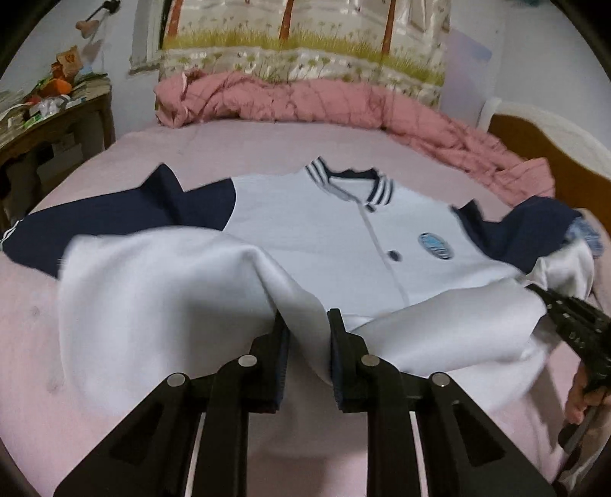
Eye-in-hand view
The spot at (278, 226) from the spot at (452, 226), distance? Measure in m.
Answer:
0.327
Any idea how far the spot at (376, 284) is from the spot at (276, 221)? Measure in m.
Answer:
0.155
What's the depth to the spot at (405, 211)? Measure in m.
Answer:
0.398
ok so the spot at (278, 226) and the spot at (325, 188), which one is further away from the camera in this shot
Answer:
spot at (325, 188)
how far away is the spot at (325, 188) from the spot at (167, 364)
Measure in m.
Answer:
0.363
What's the camera depth reading for the spot at (167, 364)? Measure in m.
Answer:
0.116
Camera distance of the spot at (276, 221)? Measure in m.
Answer:
0.316
closer one? the spot at (452, 226) / the spot at (376, 284)
Answer:
spot at (376, 284)
